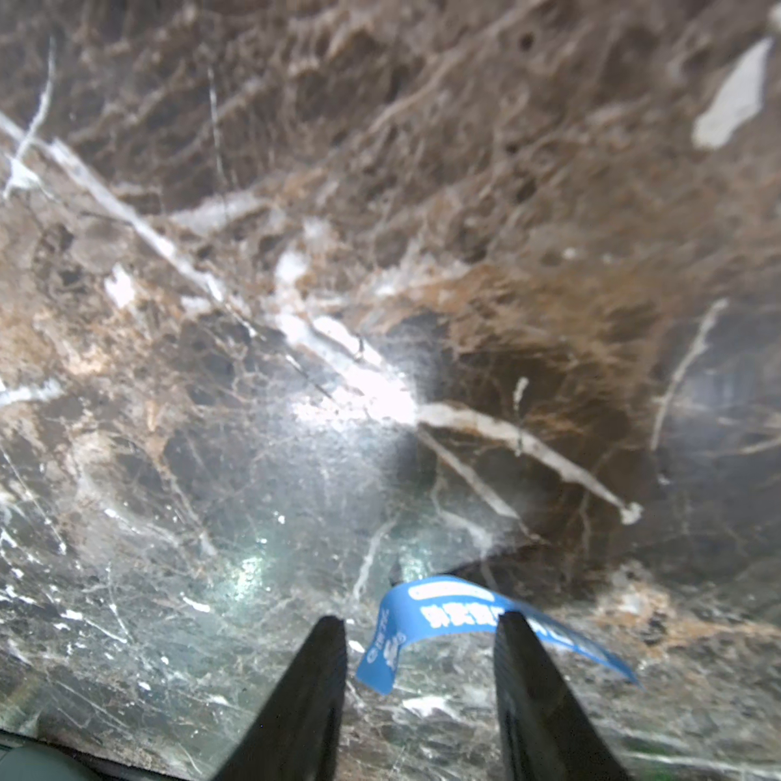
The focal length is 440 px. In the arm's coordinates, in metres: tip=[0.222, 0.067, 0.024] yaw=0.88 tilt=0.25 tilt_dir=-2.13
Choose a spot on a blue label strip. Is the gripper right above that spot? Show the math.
Blue label strip: at (437, 606)
Going straight down, the gripper lands at: (439, 570)
Error right in the picture ≈ 0.000 m
Error up in the picture ≈ -0.012 m
Picture right, in the arm's axes = (cos(yaw), sin(yaw)) = (cos(0.88), sin(0.88)) = (0.637, 0.771)
Picture up, in the arm's axes = (-sin(yaw), cos(yaw)) = (-0.771, 0.637)
Move = error right · picture right + error up · picture up = 0.000 · (0.637, 0.771) + (-0.012) · (-0.771, 0.637) = (0.009, -0.008) m
Goal = tip + move = (0.222, 0.067) + (0.009, -0.008) = (0.231, 0.059) m
Distance to move = √(0.009² + (-0.008)²) = 0.012 m
Lined up (within 0.02 m)? 0.012 < 0.02, so yes
